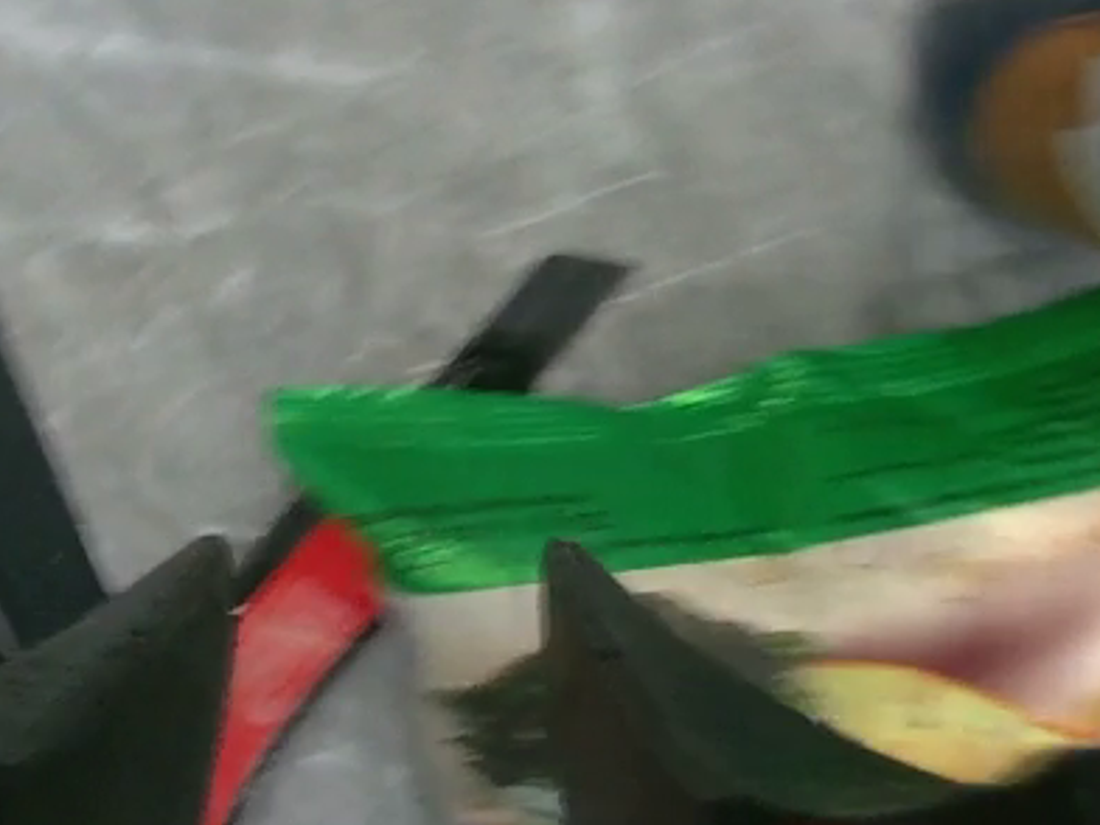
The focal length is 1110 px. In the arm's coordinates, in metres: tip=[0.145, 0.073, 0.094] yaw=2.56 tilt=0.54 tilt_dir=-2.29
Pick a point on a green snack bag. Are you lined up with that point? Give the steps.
Green snack bag: pixel (927, 512)
Spot straight below the gripper: (375, 455)
Error right in the image ≈ 0.094 m
Error up in the image ≈ -0.010 m
Image right, in the arm's axes = (cos(yaw), sin(yaw)) = (cos(2.56), sin(2.56)) = (-0.836, 0.549)
Image up, in the arm's axes = (-sin(yaw), cos(yaw)) = (-0.549, -0.836)
Move = error right × image right + error up × image up = 0.094 × (-0.836, 0.549) + (-0.010) × (-0.549, -0.836) = (-0.073, 0.060) m
Target = tip + move = (0.145, 0.073) + (-0.073, 0.060) = (0.072, 0.133) m
Length of the move = √((-0.073)² + 0.060²) = 0.094 m
Lined up (within 0.02 m)? 0.094 ≥ 0.02, so no
